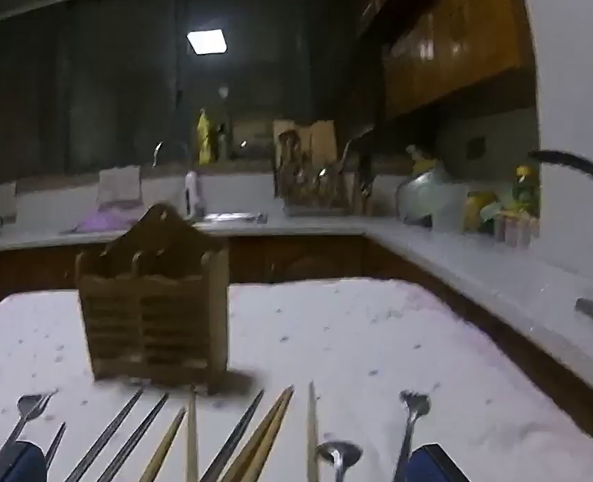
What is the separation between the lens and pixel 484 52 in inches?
41.33

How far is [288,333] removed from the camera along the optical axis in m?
0.57

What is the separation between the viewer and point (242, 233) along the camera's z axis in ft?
4.86

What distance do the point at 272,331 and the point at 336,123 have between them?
68.67 inches

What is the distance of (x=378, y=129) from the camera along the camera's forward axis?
2.15m

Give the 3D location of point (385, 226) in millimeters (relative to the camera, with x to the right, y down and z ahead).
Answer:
(315, -57, 1514)

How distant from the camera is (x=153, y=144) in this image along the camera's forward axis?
211.6 centimetres

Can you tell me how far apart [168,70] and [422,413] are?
2184 mm

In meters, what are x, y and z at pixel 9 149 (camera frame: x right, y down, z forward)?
(-1.606, -0.610, 2.055)

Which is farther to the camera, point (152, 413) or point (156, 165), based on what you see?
point (156, 165)

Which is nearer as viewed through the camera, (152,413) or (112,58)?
(152,413)

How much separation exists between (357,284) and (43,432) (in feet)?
1.91

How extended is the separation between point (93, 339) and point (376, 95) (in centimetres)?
205.3

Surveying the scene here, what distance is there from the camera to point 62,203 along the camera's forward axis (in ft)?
6.44

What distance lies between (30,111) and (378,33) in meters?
1.90

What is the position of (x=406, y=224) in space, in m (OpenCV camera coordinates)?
(0.410, -0.070, 1.578)

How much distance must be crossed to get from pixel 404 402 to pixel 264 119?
1931 millimetres

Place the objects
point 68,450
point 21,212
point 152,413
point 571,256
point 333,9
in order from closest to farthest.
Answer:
point 68,450, point 152,413, point 571,256, point 21,212, point 333,9

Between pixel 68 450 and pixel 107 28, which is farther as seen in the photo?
pixel 107 28

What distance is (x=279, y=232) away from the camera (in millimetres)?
1493

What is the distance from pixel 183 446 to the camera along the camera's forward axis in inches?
11.99

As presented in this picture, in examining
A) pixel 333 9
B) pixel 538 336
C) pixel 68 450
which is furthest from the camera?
pixel 333 9

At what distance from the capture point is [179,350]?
0.39 meters
